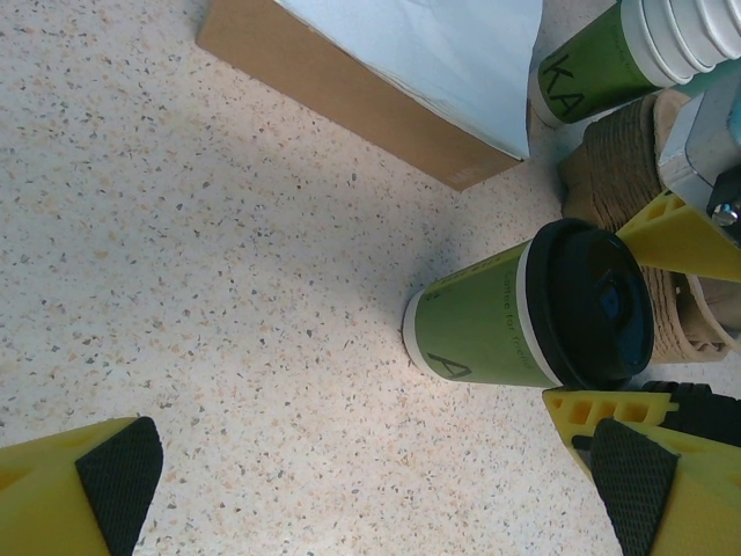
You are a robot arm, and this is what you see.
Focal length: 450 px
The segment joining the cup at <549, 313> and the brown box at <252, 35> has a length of 19.9 cm.
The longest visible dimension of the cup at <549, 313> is 13.0 cm.
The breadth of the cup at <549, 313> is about 6.9 cm.
